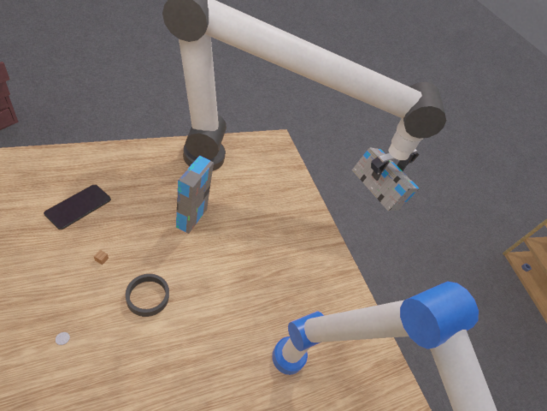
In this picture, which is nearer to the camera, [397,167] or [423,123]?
[423,123]

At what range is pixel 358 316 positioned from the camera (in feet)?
1.754

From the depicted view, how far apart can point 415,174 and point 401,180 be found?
147.9 centimetres

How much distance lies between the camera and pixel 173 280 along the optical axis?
89.2cm

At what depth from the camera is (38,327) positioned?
767 mm

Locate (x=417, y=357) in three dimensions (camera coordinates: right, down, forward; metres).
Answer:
(0.620, 0.653, 1.650)

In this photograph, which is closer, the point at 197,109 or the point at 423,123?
the point at 423,123

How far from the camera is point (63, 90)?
218.4 cm

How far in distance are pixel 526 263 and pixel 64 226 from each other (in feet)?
7.326

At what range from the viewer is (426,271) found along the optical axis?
76.85 inches

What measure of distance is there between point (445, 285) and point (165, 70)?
8.085 feet

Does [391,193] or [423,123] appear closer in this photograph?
[423,123]

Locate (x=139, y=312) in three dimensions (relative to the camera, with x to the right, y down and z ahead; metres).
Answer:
(-0.283, 0.227, 0.811)

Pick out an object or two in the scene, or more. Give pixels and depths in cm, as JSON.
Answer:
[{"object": "phone", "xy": [77, 206], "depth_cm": 94.6}, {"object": "box", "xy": [388, 182], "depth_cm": 107.6}]

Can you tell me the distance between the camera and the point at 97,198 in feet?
3.195

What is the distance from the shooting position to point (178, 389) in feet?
2.473

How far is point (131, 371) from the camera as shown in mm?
755

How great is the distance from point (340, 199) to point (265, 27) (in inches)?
55.46
